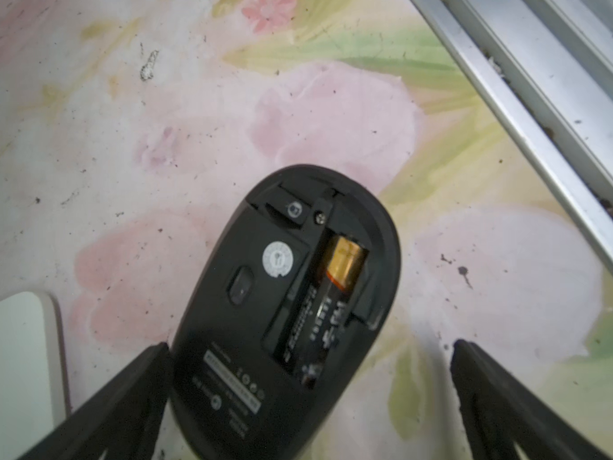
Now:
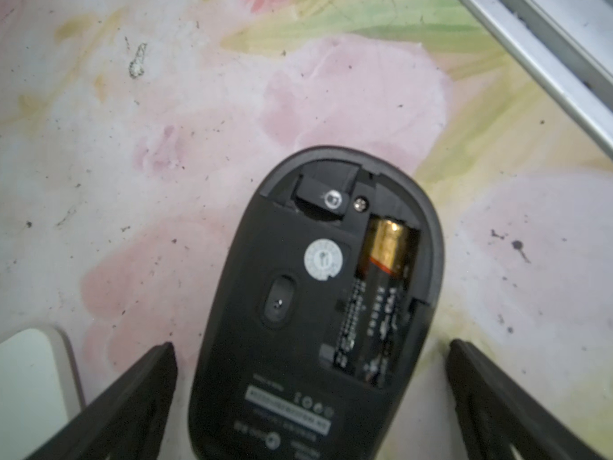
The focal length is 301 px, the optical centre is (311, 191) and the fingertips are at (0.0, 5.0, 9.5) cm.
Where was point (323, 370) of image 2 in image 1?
[262, 355]
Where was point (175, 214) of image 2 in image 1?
[164, 206]
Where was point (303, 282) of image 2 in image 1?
[258, 275]
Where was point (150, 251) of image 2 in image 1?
[138, 236]
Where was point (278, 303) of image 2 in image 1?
[240, 291]
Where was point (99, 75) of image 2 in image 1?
[114, 75]
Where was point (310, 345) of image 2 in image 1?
[255, 329]
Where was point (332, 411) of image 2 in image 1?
[263, 395]
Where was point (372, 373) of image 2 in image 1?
[310, 376]
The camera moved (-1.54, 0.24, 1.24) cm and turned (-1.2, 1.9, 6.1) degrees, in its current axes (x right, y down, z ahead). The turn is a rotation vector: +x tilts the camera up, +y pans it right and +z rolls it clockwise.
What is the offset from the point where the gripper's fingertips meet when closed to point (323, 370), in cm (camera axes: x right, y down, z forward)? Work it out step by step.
Match in image 1: (262, 355)
Lens distortion: small
With the camera's turn undone = (262, 355) rotated by (1.2, -1.9, -6.1) degrees = (270, 352)
Shift in x = 270 − 323 = -53 px
Pixels from centre = 270 − 311 = -41 px
Depth = (focal length × move right − pixels from centre × move ahead) / shift = (301 × (-1.54) − (-41) × 1.24) / (-53) = (-463.54 − (-50.84)) / (-53) = -412.7 / (-53) = 7.8 cm
Right of the camera ≈ 0.3 cm
Down from the camera ≈ 4.3 cm
From the fingertips = (right, down, depth) − fingertips = (0.3, 4.3, 7.8) − (0.0, 5.0, 9.5) = (0.3, -0.7, -1.7) cm
Between the fingers? maybe
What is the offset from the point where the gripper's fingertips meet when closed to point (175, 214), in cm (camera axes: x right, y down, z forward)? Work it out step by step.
Match in image 1: (164, 206)
Lens distortion: small
With the camera's turn undone = (164, 206) rotated by (1.2, -1.9, -6.1) degrees = (154, 216)
Shift in x = 154 − 175 = -21 px
Pixels from centre = 154 − 311 = -157 px
Depth = (focal length × move right − pixels from centre × move ahead) / shift = (301 × (-1.54) − (-157) × 1.24) / (-21) = (-463.54 − (-194.68)) / (-21) = -268.86 / (-21) = 12.8 cm
Right of the camera = (x − centre x) × depth / focal length = (175 − 311) × 12.8 / 301 = -5.8 cm
Down from the camera = (y − centre y) × depth / focal length = (214 − 191) × 12.8 / 301 = 1.0 cm
From the fingertips = (right, down, depth) − fingertips = (-5.8, 1.0, 12.8) − (0.0, 5.0, 9.5) = (-5.8, -4.0, 3.3) cm
Between the fingers? no
